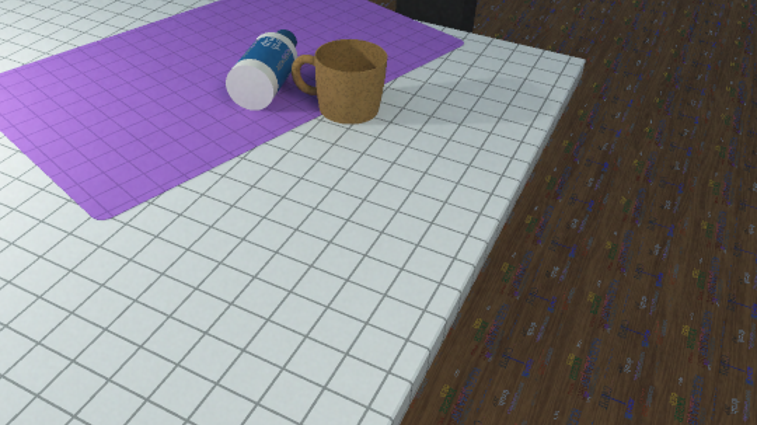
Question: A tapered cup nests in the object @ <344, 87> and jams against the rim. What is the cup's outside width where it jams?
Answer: 8 centimetres.

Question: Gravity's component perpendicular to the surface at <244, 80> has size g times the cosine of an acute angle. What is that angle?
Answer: 90 degrees.

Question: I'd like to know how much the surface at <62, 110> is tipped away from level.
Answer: 0 degrees.

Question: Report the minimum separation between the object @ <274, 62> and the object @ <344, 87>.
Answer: 1 centimetre.

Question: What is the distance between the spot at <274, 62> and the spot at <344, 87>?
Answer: 9 centimetres.

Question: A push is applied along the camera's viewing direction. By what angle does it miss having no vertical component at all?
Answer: 39 degrees.

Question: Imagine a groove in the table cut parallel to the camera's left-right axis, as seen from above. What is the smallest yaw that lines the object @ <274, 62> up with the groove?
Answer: 77 degrees.

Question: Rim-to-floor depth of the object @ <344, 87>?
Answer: 6 centimetres.

